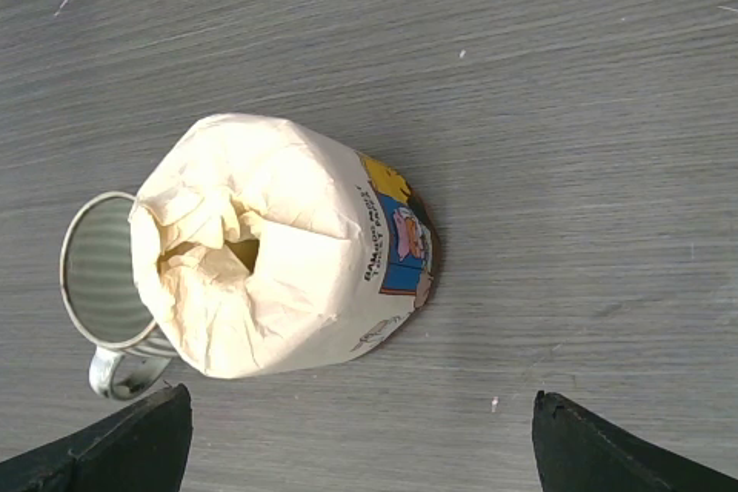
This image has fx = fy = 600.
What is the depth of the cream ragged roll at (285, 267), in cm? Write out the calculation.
True span ~ 10.6 cm
Edge pixels: (264, 117), (299, 367)
Span in pixels = sqrt((299 - 264)**2 + (367 - 117)**2) = 252 px
Distance from the camera = focal length * true span / span in pixels = 600 * 10.6 / 252 = 25.2 cm
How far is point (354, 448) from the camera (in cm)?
36.0
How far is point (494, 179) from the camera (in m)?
0.324
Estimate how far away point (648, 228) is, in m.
0.297
